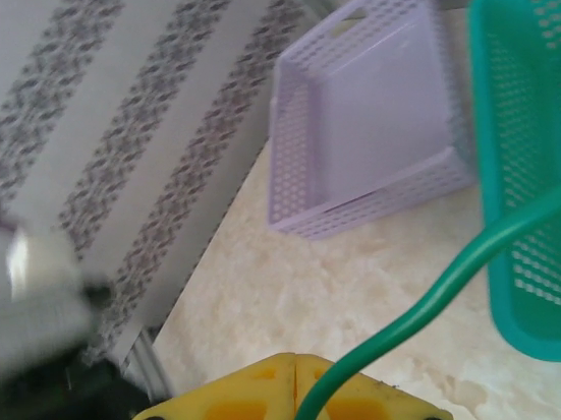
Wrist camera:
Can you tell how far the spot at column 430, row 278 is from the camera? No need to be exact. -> approximately 16 inches
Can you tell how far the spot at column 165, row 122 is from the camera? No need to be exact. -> approximately 28 inches
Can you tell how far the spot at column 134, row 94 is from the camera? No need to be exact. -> approximately 26 inches
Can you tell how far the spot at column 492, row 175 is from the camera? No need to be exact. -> approximately 12 inches
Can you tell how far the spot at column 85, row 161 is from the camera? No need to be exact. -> approximately 26 inches
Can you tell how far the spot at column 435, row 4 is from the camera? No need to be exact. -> approximately 20 inches
